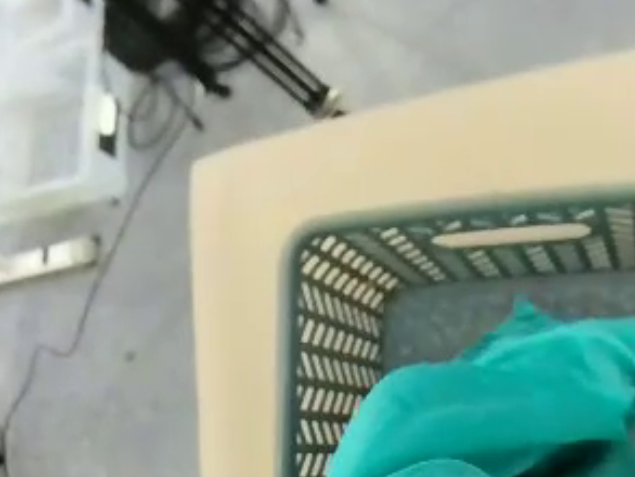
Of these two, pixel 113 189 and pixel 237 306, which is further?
pixel 113 189

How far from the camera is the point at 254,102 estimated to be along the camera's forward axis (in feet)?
5.589

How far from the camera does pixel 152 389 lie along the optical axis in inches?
64.23

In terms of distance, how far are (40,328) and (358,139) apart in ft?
4.870

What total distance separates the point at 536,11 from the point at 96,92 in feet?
3.164

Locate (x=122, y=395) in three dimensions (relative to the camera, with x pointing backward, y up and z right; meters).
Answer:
(-1.661, -0.338, -0.428)

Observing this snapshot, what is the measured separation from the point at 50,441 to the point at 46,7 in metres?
1.171

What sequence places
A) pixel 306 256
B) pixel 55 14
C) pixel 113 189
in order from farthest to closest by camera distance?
pixel 55 14
pixel 113 189
pixel 306 256

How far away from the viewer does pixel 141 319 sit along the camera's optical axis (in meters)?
1.695

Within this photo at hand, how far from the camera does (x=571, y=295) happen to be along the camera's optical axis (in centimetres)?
45.3

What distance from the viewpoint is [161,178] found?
1.775m

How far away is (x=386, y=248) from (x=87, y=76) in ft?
5.210

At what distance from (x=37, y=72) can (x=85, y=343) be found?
70.0cm

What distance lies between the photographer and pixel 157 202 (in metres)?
1.765

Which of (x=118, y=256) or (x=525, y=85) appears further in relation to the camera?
(x=118, y=256)

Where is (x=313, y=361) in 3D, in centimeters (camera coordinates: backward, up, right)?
(-41.5, -6.5, -0.2)

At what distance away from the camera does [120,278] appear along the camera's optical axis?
1758 mm

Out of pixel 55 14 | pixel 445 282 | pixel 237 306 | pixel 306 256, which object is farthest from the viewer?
pixel 55 14

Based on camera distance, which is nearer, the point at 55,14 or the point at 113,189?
the point at 113,189

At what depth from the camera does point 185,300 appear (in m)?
1.659

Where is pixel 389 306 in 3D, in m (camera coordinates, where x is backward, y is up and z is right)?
(-0.505, -0.043, 0.046)

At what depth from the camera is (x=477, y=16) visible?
151.7 cm

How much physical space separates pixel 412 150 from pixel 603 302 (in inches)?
6.54
